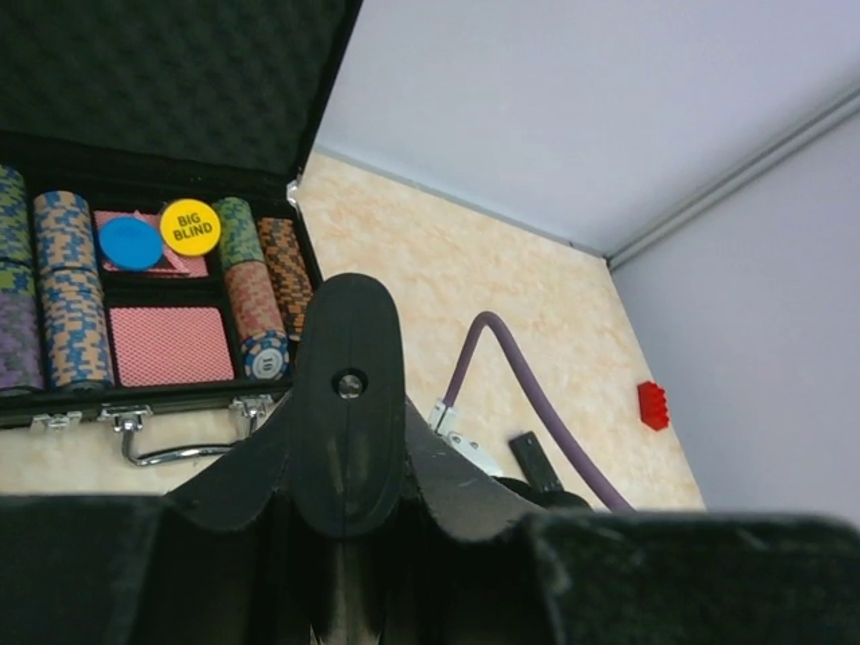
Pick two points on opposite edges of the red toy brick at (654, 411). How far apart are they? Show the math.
True span ~ 6.7 cm
Edge pixels: (651, 382), (656, 430)
Span in the image = sqrt((656 - 651)**2 + (430 - 382)**2) = 48 px
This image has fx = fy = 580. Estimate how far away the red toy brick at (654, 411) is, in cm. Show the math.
Depth = focal length * true span / span in the image = 580 * 6.7 / 48 = 81.0 cm
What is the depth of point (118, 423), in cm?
38.6
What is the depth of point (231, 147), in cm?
53.6
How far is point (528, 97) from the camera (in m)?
0.704
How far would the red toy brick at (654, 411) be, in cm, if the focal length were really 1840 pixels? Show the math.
Depth = focal length * true span / span in the image = 1840 * 6.7 / 48 = 256.8 cm
